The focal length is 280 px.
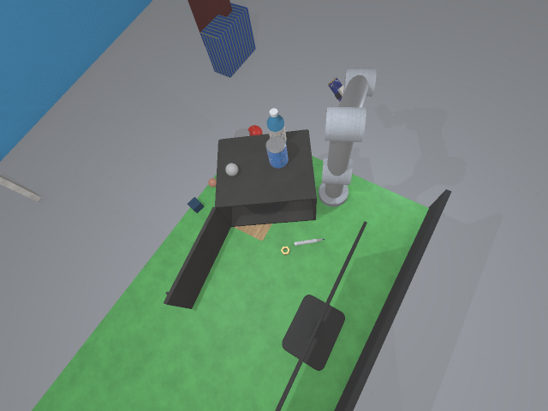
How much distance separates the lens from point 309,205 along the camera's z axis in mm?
1233

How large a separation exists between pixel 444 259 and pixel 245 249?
1.466 metres

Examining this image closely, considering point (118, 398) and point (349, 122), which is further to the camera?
point (118, 398)

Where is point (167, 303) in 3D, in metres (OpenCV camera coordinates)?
(-0.356, 0.327, 0.926)

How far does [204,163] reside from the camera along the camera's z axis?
245.6cm

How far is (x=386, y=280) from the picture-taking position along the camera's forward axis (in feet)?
3.531

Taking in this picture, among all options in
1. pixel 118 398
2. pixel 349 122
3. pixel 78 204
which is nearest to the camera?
pixel 349 122

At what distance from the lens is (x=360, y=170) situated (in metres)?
2.236

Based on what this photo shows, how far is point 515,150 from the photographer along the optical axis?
214.6 cm

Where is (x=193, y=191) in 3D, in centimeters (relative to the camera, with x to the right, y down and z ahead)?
(-67.8, -12.0, 234.8)

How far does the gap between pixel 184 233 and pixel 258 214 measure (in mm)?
348

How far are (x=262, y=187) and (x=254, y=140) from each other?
8.80 inches

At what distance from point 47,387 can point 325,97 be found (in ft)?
10.134

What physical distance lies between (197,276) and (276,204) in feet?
1.489

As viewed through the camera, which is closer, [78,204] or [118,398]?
[118,398]

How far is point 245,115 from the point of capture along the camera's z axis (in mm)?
2627

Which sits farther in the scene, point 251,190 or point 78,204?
point 78,204

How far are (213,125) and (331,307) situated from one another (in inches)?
82.64

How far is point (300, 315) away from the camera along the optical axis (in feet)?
3.455

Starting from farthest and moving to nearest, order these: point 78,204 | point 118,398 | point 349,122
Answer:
point 78,204 > point 118,398 > point 349,122

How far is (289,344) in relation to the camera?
3.336 ft

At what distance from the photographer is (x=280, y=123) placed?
3.316ft

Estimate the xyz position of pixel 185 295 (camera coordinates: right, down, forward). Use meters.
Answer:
(-0.329, 0.336, 1.030)
